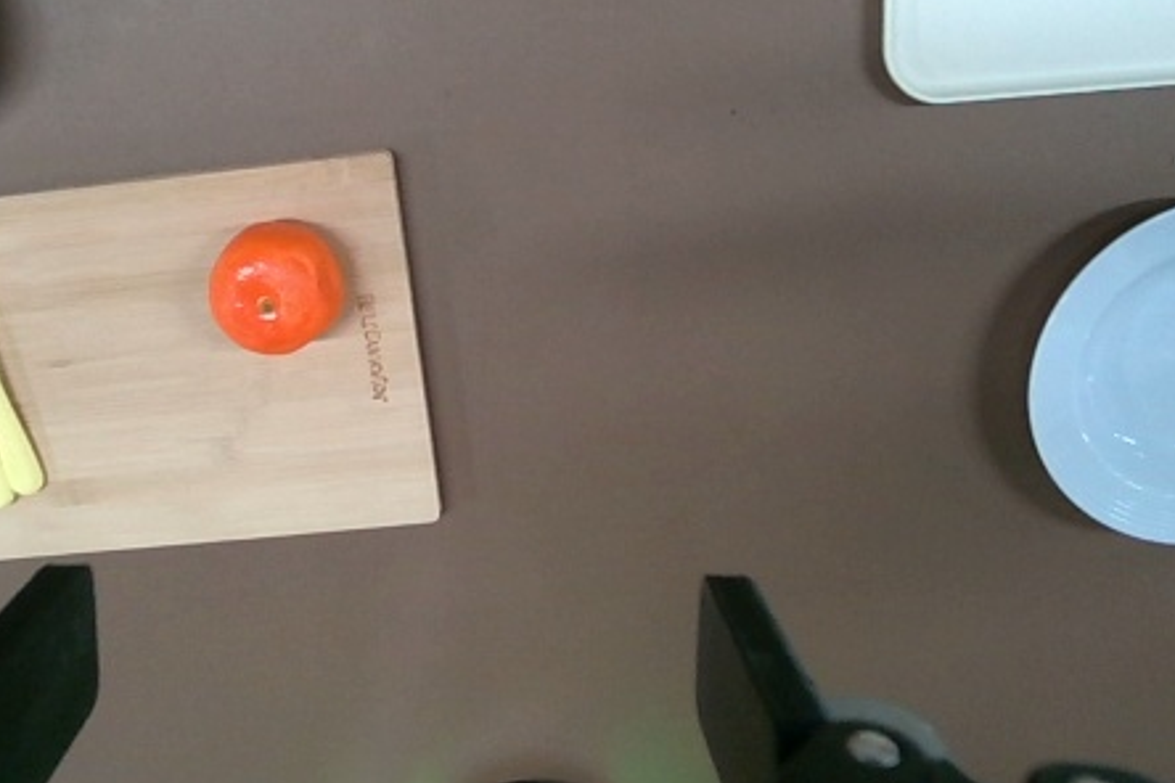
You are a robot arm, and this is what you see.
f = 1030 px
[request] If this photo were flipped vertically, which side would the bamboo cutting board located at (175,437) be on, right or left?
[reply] left
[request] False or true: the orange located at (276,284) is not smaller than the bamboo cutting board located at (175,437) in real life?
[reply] false
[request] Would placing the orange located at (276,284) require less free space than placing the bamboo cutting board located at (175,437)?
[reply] yes
